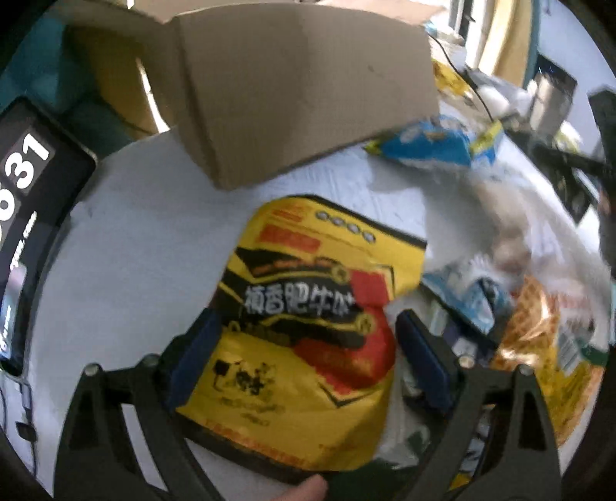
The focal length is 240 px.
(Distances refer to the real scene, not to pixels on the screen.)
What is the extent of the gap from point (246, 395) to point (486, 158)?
0.704 feet

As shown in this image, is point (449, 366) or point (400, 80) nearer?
point (449, 366)

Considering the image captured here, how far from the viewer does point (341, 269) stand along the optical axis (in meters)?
0.11

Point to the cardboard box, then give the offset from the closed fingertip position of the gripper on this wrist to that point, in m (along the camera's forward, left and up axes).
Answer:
(300, 84), offset (-0.016, 0.003, 0.131)

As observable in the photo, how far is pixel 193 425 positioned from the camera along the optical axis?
0.08 m

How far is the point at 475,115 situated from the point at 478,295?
392 mm

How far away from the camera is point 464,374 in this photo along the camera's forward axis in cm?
5.9

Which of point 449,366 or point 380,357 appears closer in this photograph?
point 449,366

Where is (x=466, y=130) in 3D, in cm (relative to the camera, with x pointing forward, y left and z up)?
(13.9, -12.7, 9.4)

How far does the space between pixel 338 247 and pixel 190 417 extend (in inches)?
4.43

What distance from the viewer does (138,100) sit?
21.5cm

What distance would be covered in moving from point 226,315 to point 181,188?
12.2 cm

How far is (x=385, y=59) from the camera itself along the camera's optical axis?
13.7 cm

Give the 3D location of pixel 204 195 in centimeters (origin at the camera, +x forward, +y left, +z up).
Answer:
(16.6, 7.8, 4.1)

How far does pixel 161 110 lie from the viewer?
0.22 meters

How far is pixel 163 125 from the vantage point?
0.27m

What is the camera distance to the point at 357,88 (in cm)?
13.8

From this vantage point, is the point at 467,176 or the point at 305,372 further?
the point at 467,176
